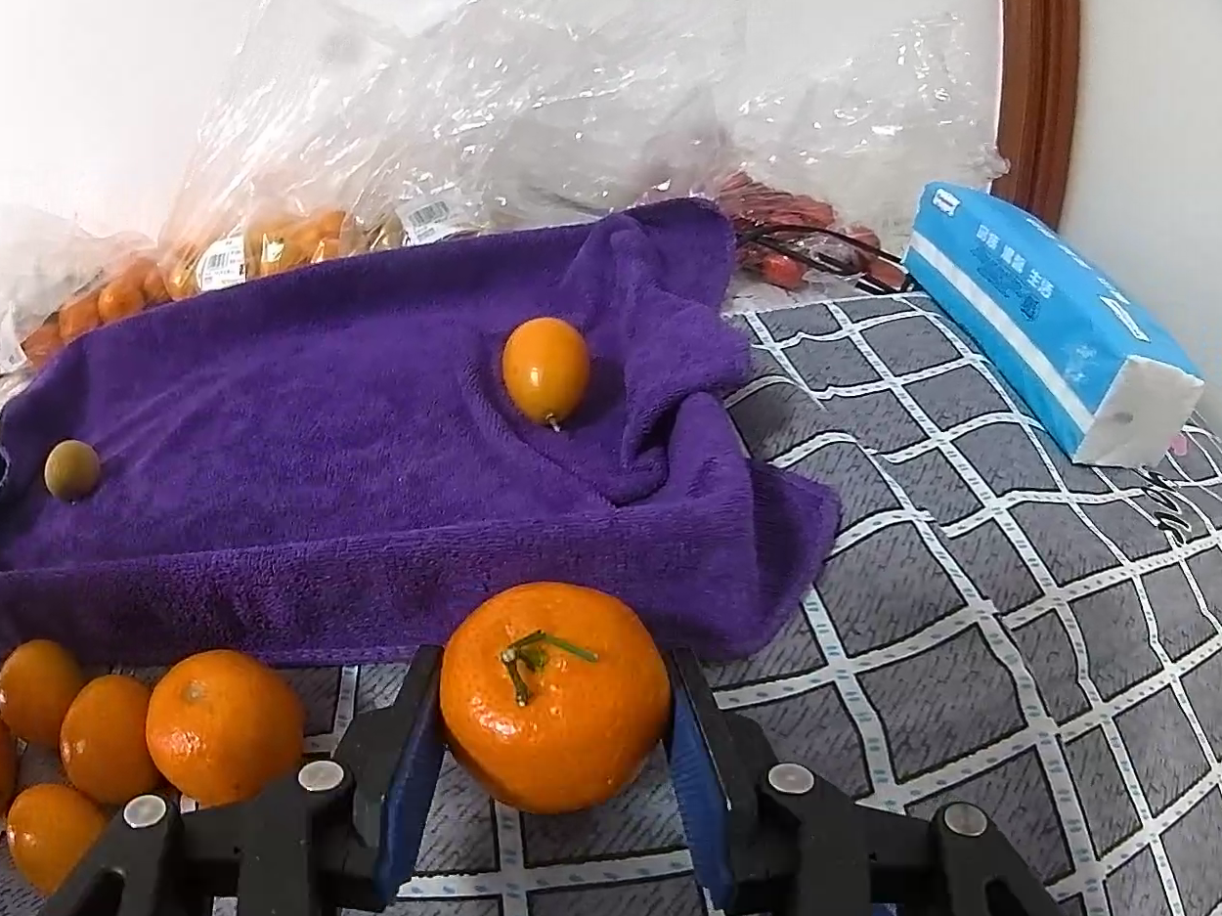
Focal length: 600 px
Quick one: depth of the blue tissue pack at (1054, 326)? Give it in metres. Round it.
roughly 0.17 metres
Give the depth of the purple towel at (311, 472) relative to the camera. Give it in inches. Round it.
roughly 8 inches
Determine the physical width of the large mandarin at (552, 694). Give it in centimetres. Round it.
roughly 4 centimetres
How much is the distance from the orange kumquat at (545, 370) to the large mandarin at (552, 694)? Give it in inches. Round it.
roughly 5 inches
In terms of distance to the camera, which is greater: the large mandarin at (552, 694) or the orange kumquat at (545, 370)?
the orange kumquat
